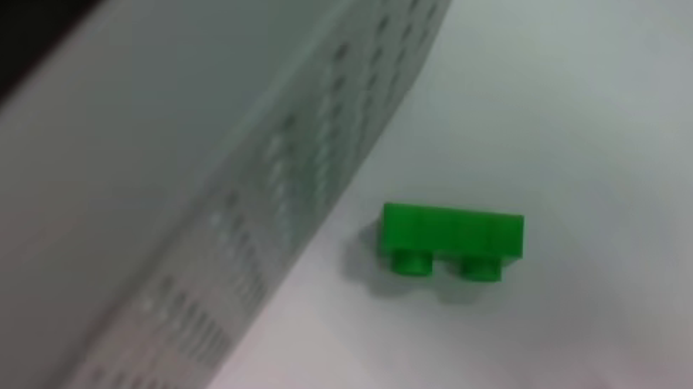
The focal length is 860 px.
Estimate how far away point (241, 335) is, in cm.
17.8
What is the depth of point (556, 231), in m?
0.208
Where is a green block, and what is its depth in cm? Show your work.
Pixel: (479, 241)
Endpoints: (380, 238), (522, 250)
Size in the image = sqrt((522 - 380)**2 + (250 - 238)**2) = 143 px
True size ~ 3.1 cm
Depth = focal length * true size / size in the image = 860 * 3.1 / 143 = 18.6 cm
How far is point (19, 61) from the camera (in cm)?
19.5
